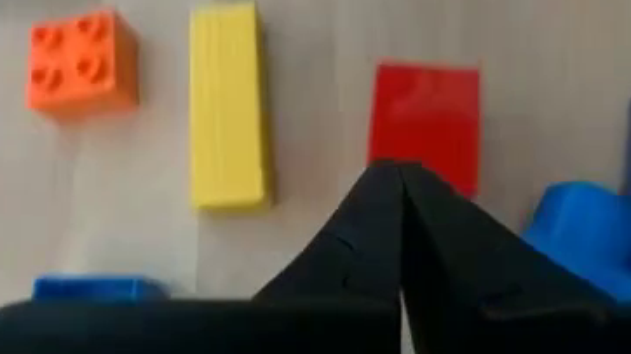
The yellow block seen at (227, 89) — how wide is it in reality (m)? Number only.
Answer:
0.024
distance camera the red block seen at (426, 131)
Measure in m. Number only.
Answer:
0.161
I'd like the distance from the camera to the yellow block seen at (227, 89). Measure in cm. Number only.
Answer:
18.9
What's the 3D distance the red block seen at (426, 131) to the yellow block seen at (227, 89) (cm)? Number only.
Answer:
6.9
